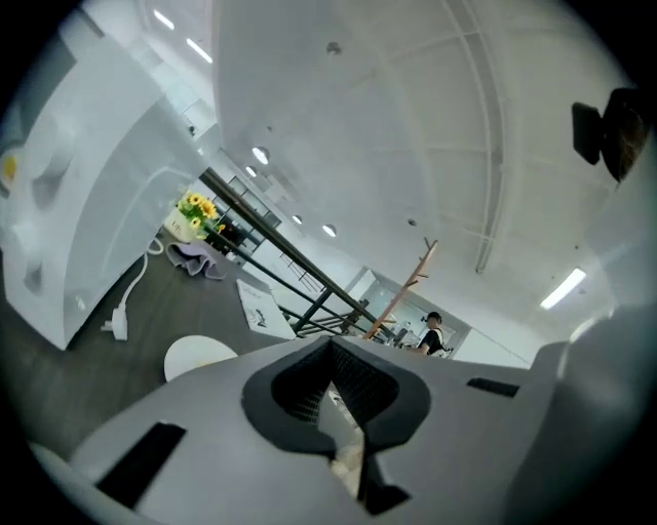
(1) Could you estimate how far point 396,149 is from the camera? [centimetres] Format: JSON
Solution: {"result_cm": 235.9}
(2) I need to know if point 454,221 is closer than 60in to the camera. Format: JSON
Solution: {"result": false}
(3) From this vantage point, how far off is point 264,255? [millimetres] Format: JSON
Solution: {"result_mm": 7301}
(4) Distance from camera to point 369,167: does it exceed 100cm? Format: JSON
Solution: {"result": true}
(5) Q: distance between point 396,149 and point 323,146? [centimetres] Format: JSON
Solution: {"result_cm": 184.6}
